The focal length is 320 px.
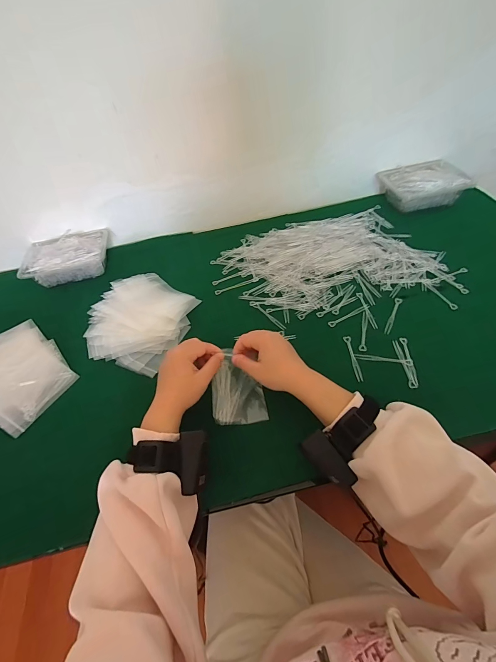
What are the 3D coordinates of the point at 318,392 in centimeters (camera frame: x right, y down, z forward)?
(9.1, 8.0, 41.0)

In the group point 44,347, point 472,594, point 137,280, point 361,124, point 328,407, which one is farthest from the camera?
point 361,124

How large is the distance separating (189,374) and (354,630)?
1.129ft

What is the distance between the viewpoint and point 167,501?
0.344 m

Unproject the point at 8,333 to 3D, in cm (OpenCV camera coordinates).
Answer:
(-44.2, 0.4, 58.4)

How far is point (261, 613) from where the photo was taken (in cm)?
43.1

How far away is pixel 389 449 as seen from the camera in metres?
0.348

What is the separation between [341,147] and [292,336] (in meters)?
0.497

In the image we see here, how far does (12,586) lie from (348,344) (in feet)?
4.024

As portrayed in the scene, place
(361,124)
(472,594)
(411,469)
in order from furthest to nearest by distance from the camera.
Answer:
1. (361,124)
2. (411,469)
3. (472,594)

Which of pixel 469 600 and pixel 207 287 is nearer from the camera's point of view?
pixel 469 600

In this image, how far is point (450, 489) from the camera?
0.325 m

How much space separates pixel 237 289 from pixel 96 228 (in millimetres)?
372

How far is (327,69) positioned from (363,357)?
615mm

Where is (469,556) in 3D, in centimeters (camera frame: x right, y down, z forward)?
(19.1, 19.4, 27.4)

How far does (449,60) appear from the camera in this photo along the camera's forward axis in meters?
0.714

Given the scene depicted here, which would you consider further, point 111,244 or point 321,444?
point 111,244

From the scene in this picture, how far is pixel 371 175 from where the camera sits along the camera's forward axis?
77.2 centimetres

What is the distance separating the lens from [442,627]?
31.0cm

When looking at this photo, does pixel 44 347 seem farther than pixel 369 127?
No

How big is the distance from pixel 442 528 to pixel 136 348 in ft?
1.581

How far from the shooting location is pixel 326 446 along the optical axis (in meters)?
0.377

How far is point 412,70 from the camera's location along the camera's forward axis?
71.1 centimetres
